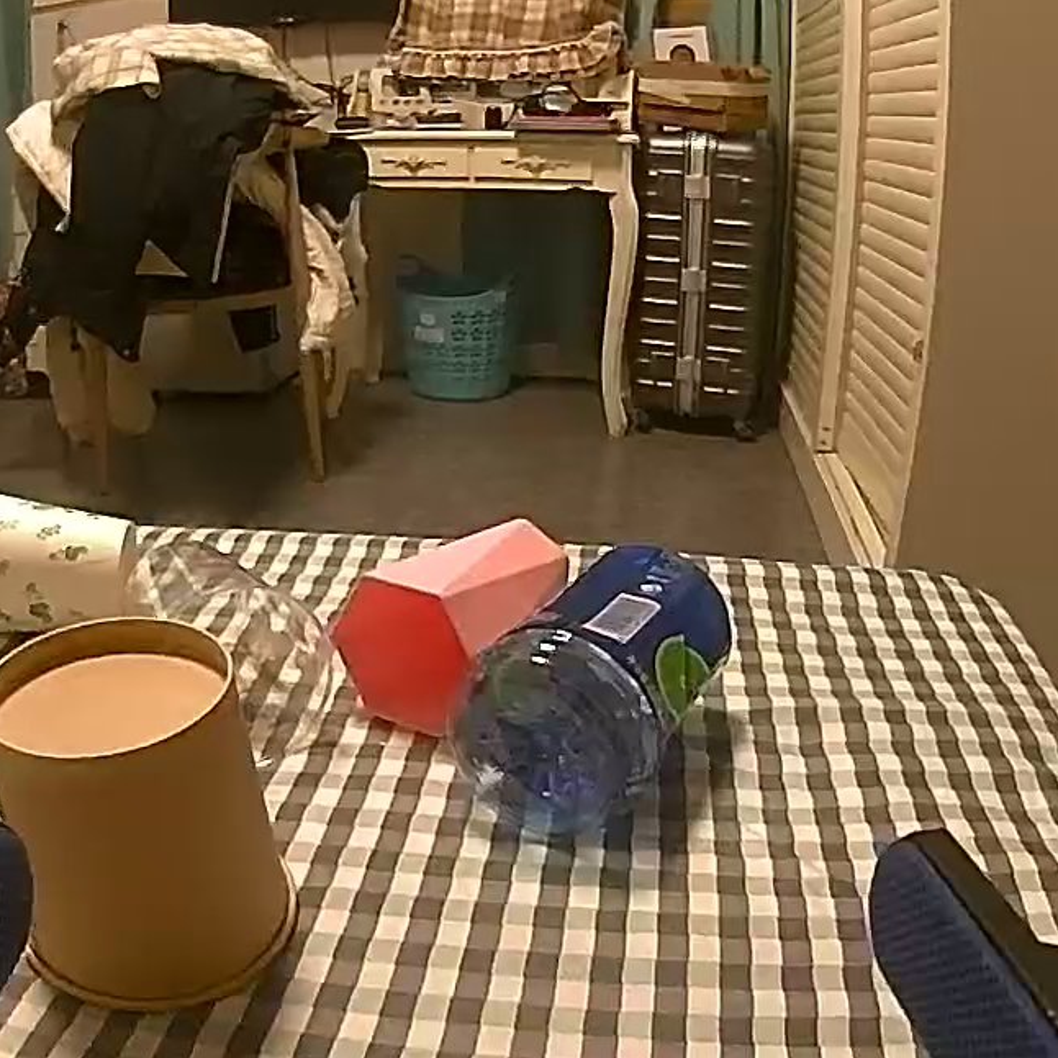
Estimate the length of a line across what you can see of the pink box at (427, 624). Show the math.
Physical span ≈ 9.8 cm
Edges: (362, 707), (511, 519)
Span in pixels = sqrt((511 - 362)^2 + (707 - 519)^2) = 240 px
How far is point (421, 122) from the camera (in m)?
2.139
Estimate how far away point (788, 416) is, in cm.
219.0
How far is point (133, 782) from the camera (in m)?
0.227
